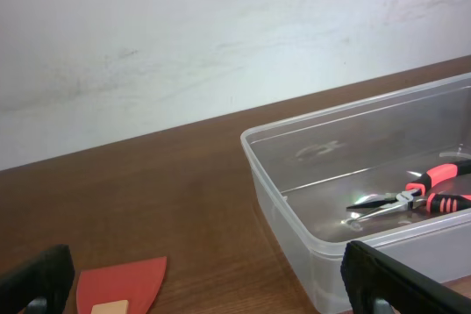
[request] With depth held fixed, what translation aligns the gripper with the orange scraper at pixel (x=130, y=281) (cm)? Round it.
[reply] 8 cm to the left; 17 cm down
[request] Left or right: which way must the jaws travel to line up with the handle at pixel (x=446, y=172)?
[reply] right
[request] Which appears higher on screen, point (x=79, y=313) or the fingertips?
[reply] the fingertips
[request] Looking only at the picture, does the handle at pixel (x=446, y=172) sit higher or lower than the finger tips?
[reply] higher
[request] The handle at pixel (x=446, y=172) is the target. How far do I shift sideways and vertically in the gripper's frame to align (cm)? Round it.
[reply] 27 cm to the right; 9 cm down
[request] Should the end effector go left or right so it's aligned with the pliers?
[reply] right
